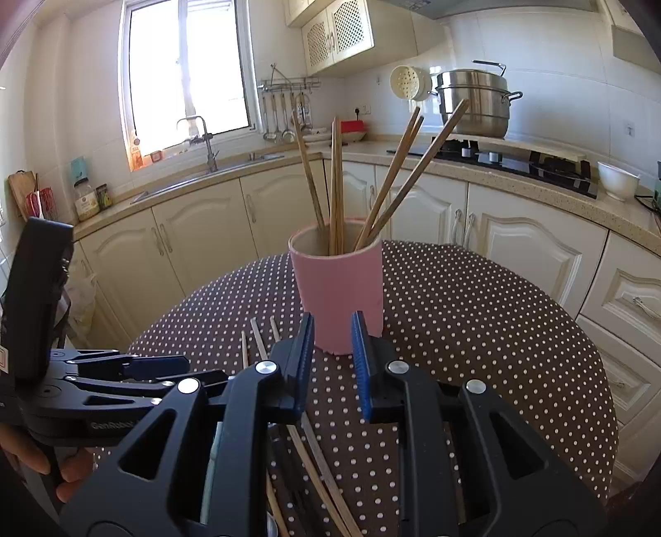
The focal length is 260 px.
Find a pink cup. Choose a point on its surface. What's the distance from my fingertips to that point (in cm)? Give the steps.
Where the fingertips would meet: pixel (334, 325), depth ~ 12.9 cm
Pink cup: pixel (339, 289), depth ~ 20.2 cm
Ahead = object depth - fingertip depth = 20.2 - 12.9 = 7.3 cm
Right of the fingertips ~ 0.4 cm
Down from the fingertips ~ -0.9 cm
Distance = sqrt(ahead**2 + right**2 + down**2) = sqrt(7.3**2 + 0.4**2 + (-0.9)**2) = 7.4 cm
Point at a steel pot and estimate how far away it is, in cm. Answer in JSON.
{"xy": [474, 103], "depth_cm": 65.0}
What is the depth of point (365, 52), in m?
1.02
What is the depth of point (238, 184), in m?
1.07
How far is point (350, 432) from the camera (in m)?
0.16
